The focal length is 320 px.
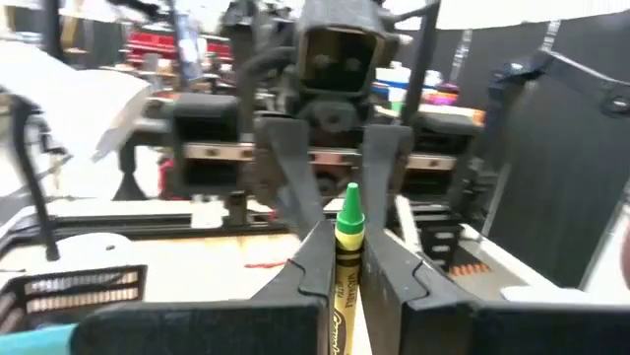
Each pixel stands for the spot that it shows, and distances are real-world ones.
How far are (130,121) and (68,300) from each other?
9.83 inches

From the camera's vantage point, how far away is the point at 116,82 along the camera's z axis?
389 mm

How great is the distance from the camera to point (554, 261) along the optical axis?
6.707 ft

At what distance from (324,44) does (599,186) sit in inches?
91.23

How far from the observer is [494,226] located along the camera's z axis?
2.54m

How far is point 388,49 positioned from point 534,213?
2529 mm

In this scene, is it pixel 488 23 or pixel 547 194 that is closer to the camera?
pixel 547 194

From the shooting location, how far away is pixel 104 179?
276.8 centimetres

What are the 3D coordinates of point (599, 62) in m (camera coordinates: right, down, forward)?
(1.663, -0.694, 1.861)

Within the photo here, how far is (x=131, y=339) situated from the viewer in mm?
36

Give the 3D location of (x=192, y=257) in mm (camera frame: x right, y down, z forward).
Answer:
(-223, 137, 564)

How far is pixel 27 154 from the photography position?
41.0 centimetres

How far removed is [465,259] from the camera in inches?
92.89

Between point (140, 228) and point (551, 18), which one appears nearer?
point (140, 228)

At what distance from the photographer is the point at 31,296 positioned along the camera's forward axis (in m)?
0.40

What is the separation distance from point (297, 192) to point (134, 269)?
0.39 m

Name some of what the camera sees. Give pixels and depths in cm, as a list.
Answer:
- yellow-green crayon [348,228]: 9.1 cm

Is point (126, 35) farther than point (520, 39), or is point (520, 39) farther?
point (126, 35)
